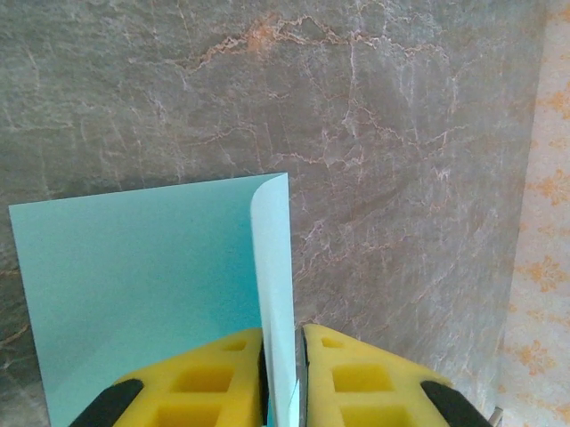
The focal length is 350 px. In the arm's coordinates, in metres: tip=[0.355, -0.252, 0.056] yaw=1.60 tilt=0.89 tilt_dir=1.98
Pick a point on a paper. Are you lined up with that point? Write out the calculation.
Paper: at (141, 276)
Where the gripper would land if it went straight down: (201, 306)
Error right in the image ≈ -0.020 m
Error up in the image ≈ 0.016 m
Image right, in the arm's axes = (cos(yaw), sin(yaw)) = (cos(1.60), sin(1.60)) = (-0.029, 1.000)
Image up, in the arm's axes = (-sin(yaw), cos(yaw)) = (-1.000, -0.029)
Move = error right × image right + error up × image up = -0.020 × (-0.029, 1.000) + 0.016 × (-1.000, -0.029) = (-0.015, -0.020) m
Target = tip + move = (0.355, -0.252) + (-0.015, -0.020) = (0.340, -0.272) m
Length of the move = √((-0.015)² + (-0.020)²) = 0.025 m
Lined up (within 0.02 m)? 0.025 ≥ 0.02, so no
